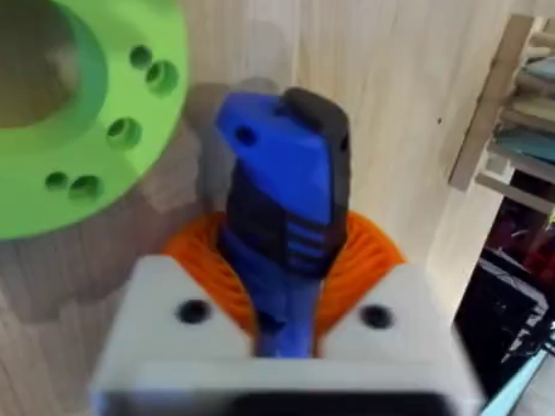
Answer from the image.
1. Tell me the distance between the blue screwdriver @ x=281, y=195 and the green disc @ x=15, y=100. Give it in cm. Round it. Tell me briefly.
Somewhere around 9 cm.
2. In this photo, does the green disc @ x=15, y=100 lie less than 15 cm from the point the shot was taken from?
Yep.
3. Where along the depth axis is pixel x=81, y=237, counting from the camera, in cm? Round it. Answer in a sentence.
I'd say 15 cm.
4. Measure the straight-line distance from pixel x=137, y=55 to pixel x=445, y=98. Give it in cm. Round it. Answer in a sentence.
I'd say 22 cm.
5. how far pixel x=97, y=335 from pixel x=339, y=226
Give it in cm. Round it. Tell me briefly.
Just about 11 cm.
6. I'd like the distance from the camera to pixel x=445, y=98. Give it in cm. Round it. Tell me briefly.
Close to 28 cm.
